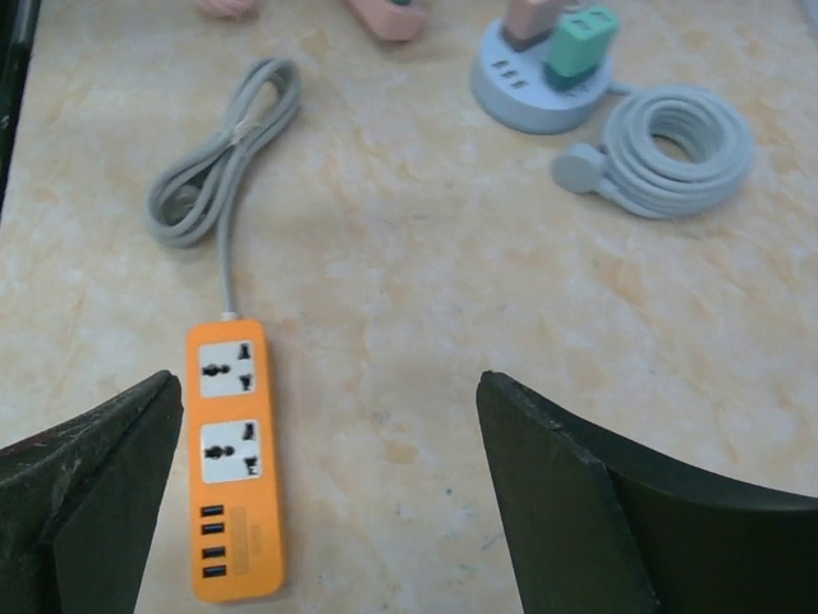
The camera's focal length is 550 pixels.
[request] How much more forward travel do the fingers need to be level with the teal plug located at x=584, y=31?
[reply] 31.8 cm
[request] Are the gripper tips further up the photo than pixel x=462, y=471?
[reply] yes
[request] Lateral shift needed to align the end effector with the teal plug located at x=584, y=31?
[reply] right 17.2 cm
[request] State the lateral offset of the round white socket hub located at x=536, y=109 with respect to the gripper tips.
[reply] right 15.1 cm
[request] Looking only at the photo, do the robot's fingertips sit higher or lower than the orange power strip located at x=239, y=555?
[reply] higher
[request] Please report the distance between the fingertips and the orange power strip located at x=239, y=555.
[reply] 19.4 cm
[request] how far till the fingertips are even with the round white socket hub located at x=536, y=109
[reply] 31.3 cm
